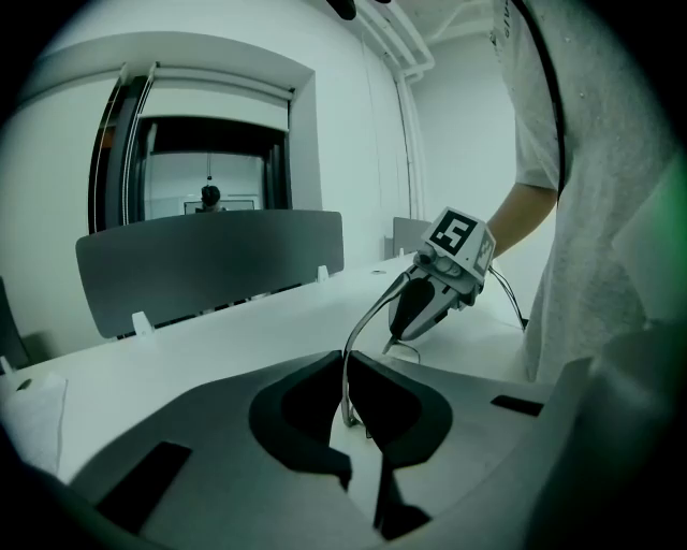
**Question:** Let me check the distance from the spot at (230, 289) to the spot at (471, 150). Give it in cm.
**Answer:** 202.0 centimetres or so.

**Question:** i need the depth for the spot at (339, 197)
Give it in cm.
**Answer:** Looks like 73.3 centimetres.

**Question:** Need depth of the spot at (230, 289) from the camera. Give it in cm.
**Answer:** Estimated at 38.6 centimetres.

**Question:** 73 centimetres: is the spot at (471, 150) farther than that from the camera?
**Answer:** yes

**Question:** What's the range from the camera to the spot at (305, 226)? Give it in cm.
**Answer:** I'd estimate 52.7 centimetres.

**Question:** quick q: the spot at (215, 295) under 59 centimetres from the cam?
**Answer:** yes

